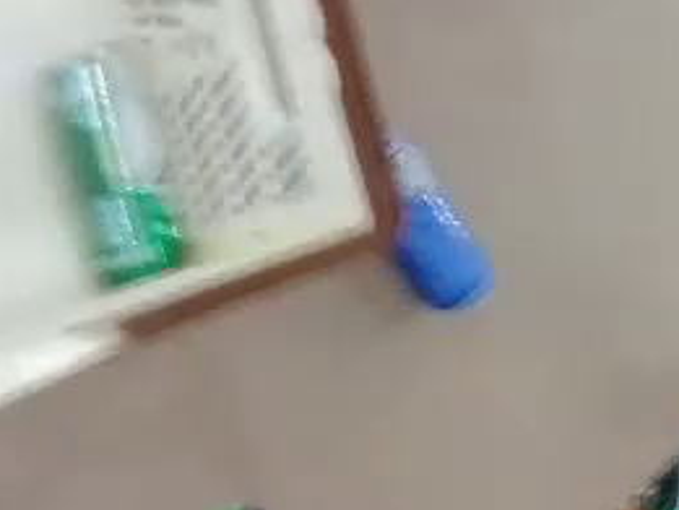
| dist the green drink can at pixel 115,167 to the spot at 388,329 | 0.25 m |
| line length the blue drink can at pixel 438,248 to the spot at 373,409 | 0.12 m |
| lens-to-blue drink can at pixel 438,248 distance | 0.65 m |
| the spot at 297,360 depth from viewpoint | 0.62 m |
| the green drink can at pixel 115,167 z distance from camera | 0.51 m |
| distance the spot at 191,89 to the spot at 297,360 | 0.20 m |
